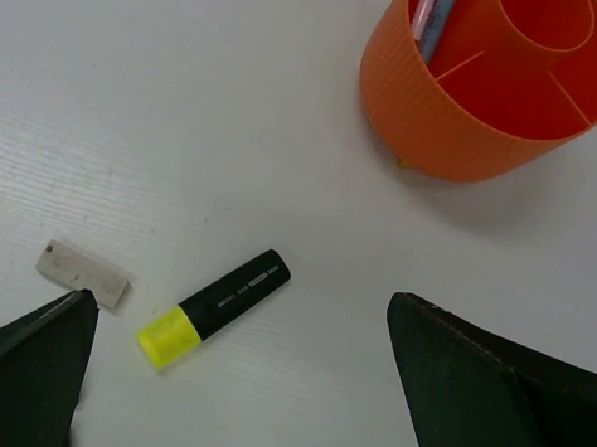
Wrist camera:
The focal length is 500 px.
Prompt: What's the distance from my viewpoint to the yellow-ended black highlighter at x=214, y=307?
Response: Looks like 30.4 cm.

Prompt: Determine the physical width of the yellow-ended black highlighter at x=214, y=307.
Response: Best guess: 2.6 cm.

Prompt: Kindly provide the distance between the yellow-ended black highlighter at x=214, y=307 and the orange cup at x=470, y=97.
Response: The distance is about 21.4 cm.

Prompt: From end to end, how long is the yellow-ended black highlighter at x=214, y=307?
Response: Probably 10.2 cm.

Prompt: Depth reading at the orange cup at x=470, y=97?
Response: 32.1 cm from the camera.

